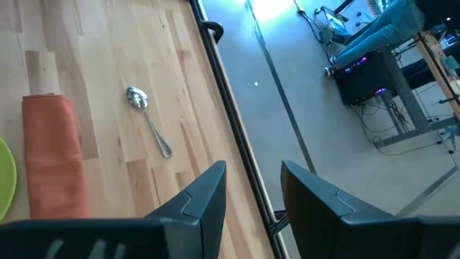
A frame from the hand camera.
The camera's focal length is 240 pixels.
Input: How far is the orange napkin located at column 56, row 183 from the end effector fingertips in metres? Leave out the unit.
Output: 0.408
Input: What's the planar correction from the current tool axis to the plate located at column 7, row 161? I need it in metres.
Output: left: 0.362 and down: 0.116
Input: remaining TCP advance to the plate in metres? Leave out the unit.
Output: 0.223
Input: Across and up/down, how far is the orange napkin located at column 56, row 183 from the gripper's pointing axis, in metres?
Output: left: 0.300 and down: 0.158
